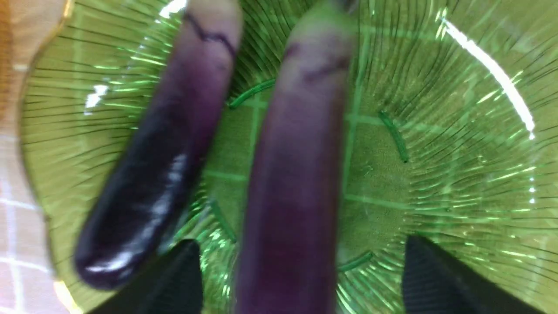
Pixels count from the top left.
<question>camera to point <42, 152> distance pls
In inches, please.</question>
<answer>Its depth is about 7.8 in.</answer>
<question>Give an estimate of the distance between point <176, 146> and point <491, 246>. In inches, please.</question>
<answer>About 5.6 in, straight-line.</answer>
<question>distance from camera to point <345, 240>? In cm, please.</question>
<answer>18.8 cm or so.</answer>
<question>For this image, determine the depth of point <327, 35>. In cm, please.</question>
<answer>About 14.3 cm from the camera.</answer>
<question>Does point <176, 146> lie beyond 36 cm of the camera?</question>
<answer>no</answer>
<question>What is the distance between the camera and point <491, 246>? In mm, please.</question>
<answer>It's 175 mm away.</answer>
